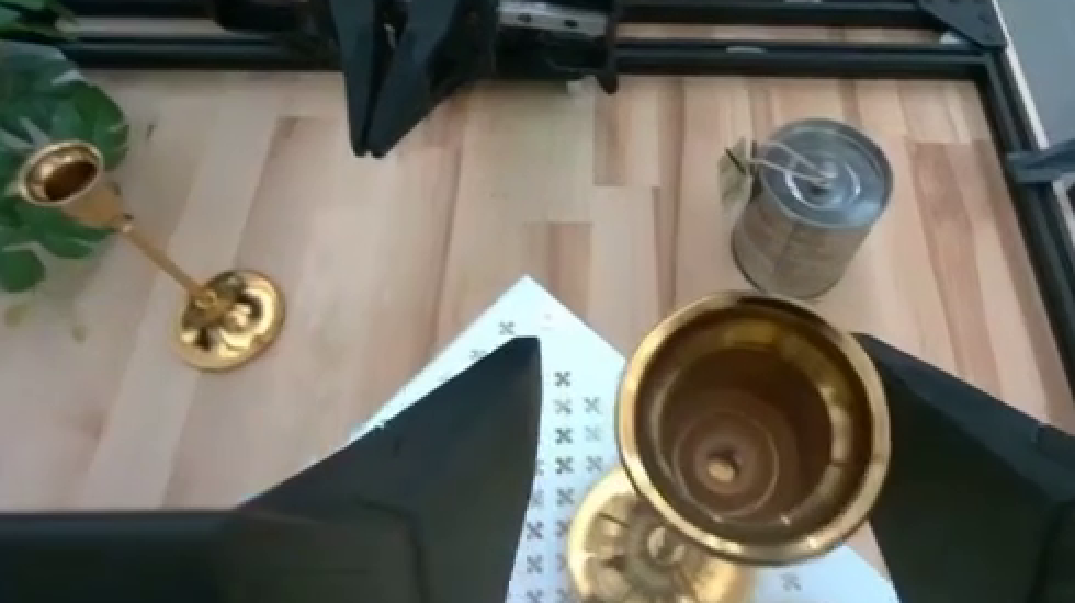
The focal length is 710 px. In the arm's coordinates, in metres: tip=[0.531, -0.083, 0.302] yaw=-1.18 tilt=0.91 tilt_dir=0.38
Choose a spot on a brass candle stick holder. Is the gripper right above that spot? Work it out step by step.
Brass candle stick holder: pixel (742, 490)
Where the gripper would land: (694, 362)
Error right in the picture ≈ 0.004 m
Error up in the picture ≈ -0.021 m
Picture right, in the arm's axes = (cos(yaw), sin(yaw)) = (cos(-1.18), sin(-1.18)) = (0.381, -0.925)
Picture up, in the arm's axes = (-sin(yaw), cos(yaw)) = (0.925, 0.381)
Move = error right * picture right + error up * picture up = 0.004 * (0.381, -0.925) + (-0.021) * (0.925, 0.381) = (-0.018, -0.012) m
Target = tip + move = (0.531, -0.083) + (-0.018, -0.012) = (0.513, -0.095) m
Distance to move = sqrt((-0.018)^2 + (-0.012)^2) = 0.022 m
Lined up (within 0.02 m)? 0.022 >= 0.02, so no
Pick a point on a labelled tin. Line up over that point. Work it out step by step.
Labelled tin: pixel (819, 194)
Where the gripper would land: (694, 362)
Error right in the picture ≈ 0.100 m
Error up in the picture ≈ 0.188 m
Picture right, in the arm's axes = (cos(yaw), sin(yaw)) = (cos(-1.18), sin(-1.18)) = (0.381, -0.925)
Picture up, in the arm's axes = (-sin(yaw), cos(yaw)) = (0.925, 0.381)
Move = error right * picture right + error up * picture up = 0.100 * (0.381, -0.925) + 0.188 * (0.925, 0.381) = (0.212, -0.021) m
Target = tip + move = (0.531, -0.083) + (0.212, -0.021) = (0.743, -0.104) m
Distance to move = sqrt(0.212^2 + (-0.021)^2) = 0.213 m
Lined up already (within 0.02 m)? 0.213 >= 0.02, so no
